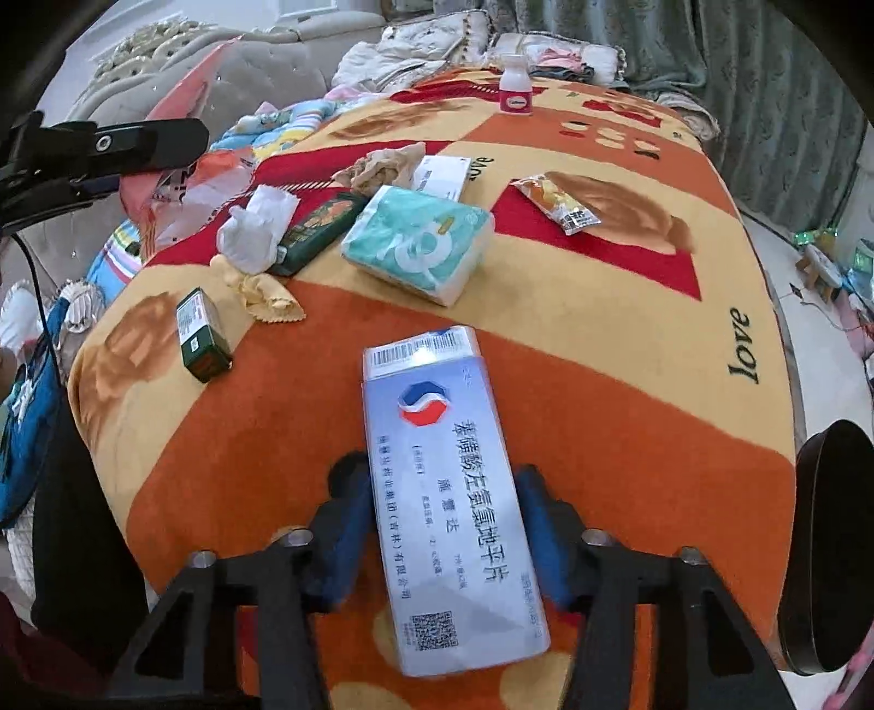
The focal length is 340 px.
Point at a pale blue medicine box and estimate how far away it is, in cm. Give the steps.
Location: (442, 492)
Opposite edges: (376, 518), (516, 487)
Apparent size = √((516 − 376)² + (518 − 487)²) = 143 px
Physical size ≈ 4.6 cm
Distance from the camera = focal length × physical size / apparent size = 340 × 4.6 / 143 = 10.9 cm
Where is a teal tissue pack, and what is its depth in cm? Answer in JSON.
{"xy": [420, 246], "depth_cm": 14.9}
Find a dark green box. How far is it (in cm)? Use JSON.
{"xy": [317, 230], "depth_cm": 21.3}
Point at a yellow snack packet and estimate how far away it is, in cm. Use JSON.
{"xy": [556, 202], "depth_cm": 19.2}
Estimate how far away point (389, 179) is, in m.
0.19
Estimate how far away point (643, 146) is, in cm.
30.0
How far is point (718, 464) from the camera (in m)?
0.11
